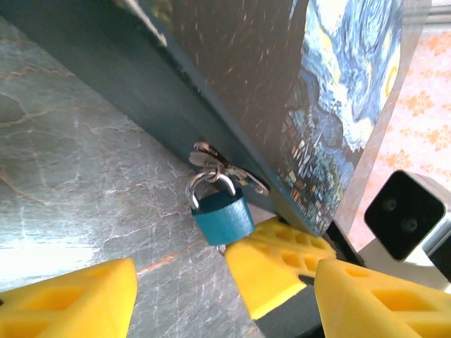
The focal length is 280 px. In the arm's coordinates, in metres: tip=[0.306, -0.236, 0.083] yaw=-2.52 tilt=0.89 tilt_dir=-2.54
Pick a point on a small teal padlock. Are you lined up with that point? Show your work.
Small teal padlock: pixel (222, 217)
Where the gripper would land if it went straight down: (113, 201)
Gap right in the picture ≈ 0.023 m
Gap up in the picture ≈ 0.001 m
Picture right, in the arm's axes = (cos(yaw), sin(yaw)) = (cos(-2.52), sin(-2.52)) = (-0.813, -0.582)
Picture up, in the arm's axes = (-sin(yaw), cos(yaw)) = (0.582, -0.813)
Move = gap right · picture right + gap up · picture up = 0.023 · (-0.813, -0.582) + 0.001 · (0.582, -0.813) = (-0.018, -0.014) m
New position = tip + move = (0.306, -0.236) + (-0.018, -0.014) = (0.288, -0.250) m
Distance to move = √((-0.018)² + (-0.014)²) = 0.023 m
Lined up (within 0.02 m)? 0.023 ≥ 0.02, so no
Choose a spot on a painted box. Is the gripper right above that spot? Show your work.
Painted box: pixel (331, 91)
Where the gripper would land if it went straight down: (113, 201)
Gap right in the picture ≈ 0.062 m
Gap up in the picture ≈ 0.050 m
Picture right, in the arm's axes = (cos(yaw), sin(yaw)) = (cos(-2.52), sin(-2.52)) = (-0.813, -0.582)
Picture up, in the arm's axes = (-sin(yaw), cos(yaw)) = (0.582, -0.813)
Move = gap right · picture right + gap up · picture up = 0.062 · (-0.813, -0.582) + 0.050 · (0.582, -0.813) = (-0.021, -0.077) m
New position = tip + move = (0.306, -0.236) + (-0.021, -0.077) = (0.285, -0.313) m
Distance to move = √((-0.021)² + (-0.077)²) = 0.080 m
Lined up (within 0.02 m)? 0.080 ≥ 0.02, so no
